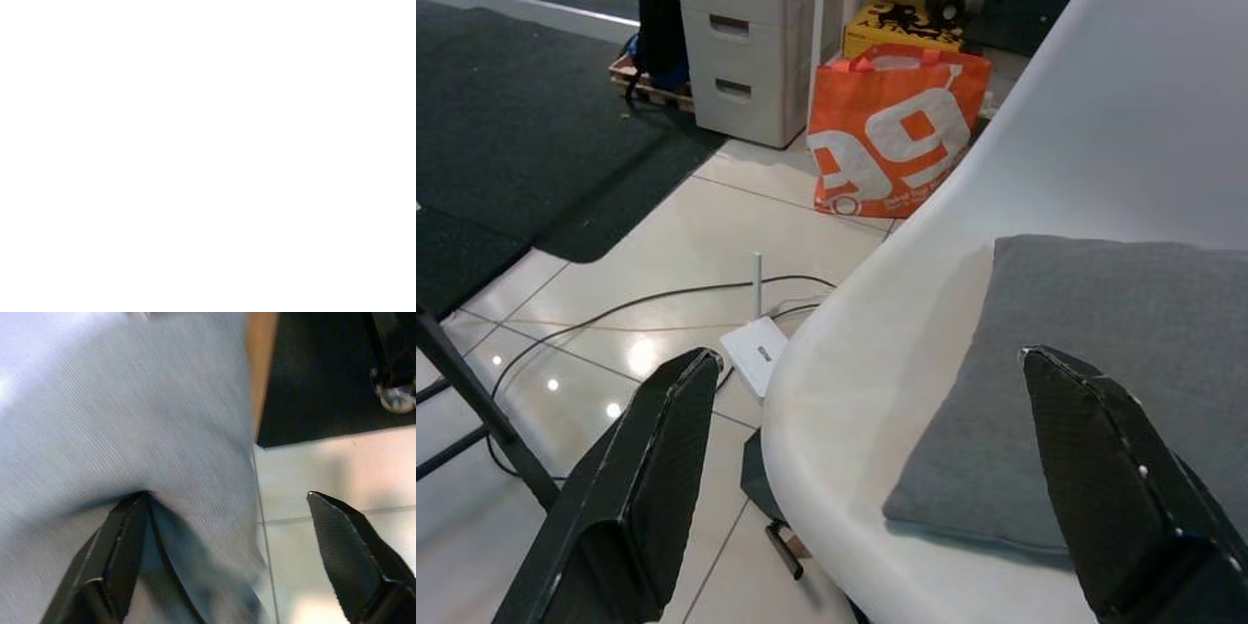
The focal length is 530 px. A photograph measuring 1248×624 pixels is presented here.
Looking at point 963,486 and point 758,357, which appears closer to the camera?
point 963,486

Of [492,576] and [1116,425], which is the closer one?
[1116,425]

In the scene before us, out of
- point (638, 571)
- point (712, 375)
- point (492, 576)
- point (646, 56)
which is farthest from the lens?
point (646, 56)

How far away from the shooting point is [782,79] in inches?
44.14

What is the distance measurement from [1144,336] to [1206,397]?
0.052 metres

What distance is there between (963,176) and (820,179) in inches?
23.30

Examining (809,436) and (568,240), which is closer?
(809,436)

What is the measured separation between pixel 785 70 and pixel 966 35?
372 millimetres

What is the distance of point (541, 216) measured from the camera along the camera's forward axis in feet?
3.406

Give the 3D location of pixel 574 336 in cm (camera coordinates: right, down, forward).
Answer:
(-43.6, 4.4, 87.7)

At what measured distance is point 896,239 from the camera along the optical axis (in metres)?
0.490

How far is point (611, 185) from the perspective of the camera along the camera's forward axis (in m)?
1.109

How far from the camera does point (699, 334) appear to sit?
89.3 cm

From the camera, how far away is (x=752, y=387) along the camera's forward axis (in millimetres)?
835

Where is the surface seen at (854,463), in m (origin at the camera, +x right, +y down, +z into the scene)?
(0.012, 0.110, 0.379)

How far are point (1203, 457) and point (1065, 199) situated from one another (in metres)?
0.248

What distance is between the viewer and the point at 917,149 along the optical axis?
3.303ft

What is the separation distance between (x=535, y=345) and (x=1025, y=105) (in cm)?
80.7

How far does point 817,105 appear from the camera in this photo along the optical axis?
3.203 feet

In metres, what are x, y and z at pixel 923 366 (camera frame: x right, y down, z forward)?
(0.070, 0.046, 0.432)

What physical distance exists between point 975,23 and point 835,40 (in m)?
0.313

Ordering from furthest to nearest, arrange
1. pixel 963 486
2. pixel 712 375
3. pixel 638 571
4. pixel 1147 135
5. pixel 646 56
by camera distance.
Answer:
pixel 646 56, pixel 1147 135, pixel 963 486, pixel 712 375, pixel 638 571

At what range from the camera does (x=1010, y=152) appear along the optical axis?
482 mm
